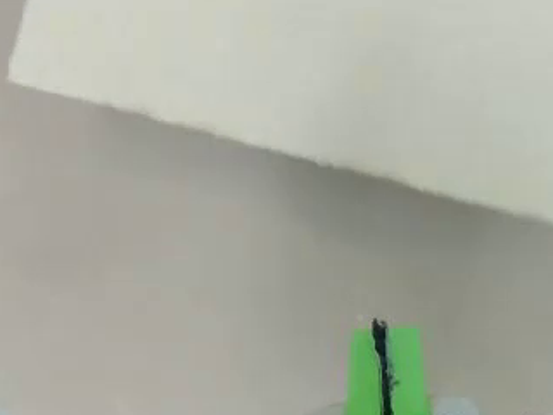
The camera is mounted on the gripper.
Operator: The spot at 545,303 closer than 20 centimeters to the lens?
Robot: nope
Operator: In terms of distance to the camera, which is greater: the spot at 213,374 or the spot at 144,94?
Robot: The spot at 213,374 lies farther out.
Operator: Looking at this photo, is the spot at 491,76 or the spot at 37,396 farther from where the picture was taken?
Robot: The spot at 37,396 is the more distant one.
